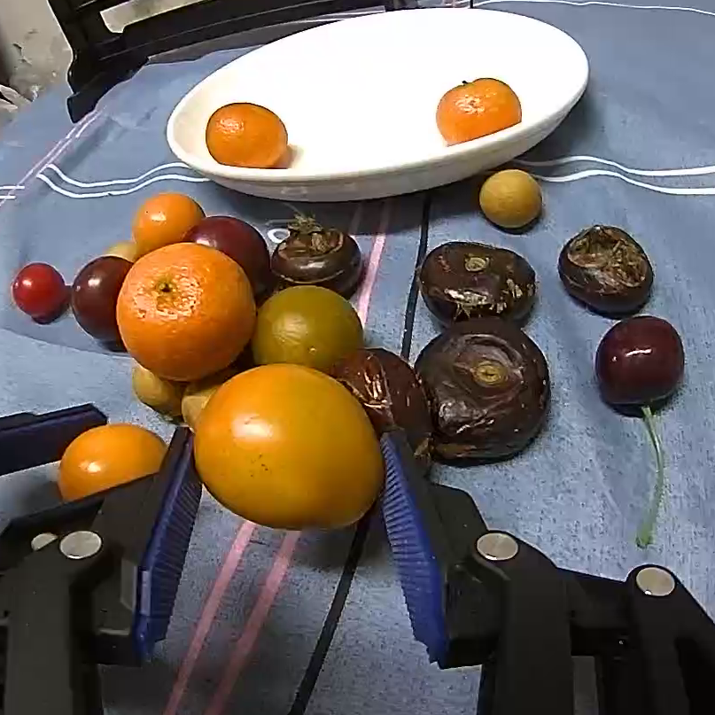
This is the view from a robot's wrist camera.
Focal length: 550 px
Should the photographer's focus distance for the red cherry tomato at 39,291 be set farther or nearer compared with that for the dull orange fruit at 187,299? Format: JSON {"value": "farther"}
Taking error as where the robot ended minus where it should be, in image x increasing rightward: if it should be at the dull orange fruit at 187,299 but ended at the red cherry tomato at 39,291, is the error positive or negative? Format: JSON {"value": "negative"}
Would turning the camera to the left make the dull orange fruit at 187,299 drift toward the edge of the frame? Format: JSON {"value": "no"}
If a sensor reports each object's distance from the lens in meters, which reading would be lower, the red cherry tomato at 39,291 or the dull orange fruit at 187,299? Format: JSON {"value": "the dull orange fruit"}
